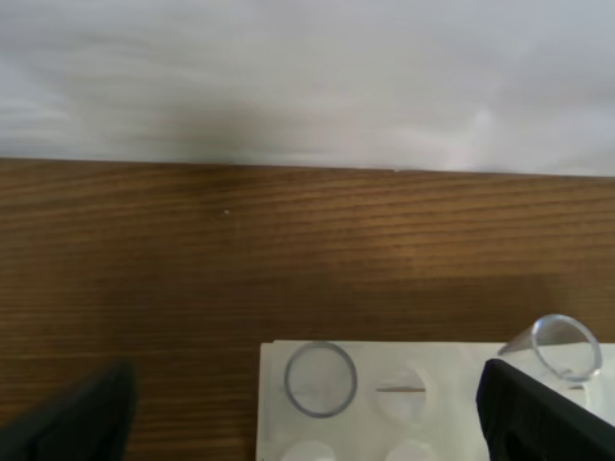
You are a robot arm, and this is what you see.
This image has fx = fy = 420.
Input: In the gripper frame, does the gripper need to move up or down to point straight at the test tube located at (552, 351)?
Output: down
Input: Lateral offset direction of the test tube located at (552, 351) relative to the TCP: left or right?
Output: right
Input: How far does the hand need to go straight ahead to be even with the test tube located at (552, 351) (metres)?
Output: 0.038
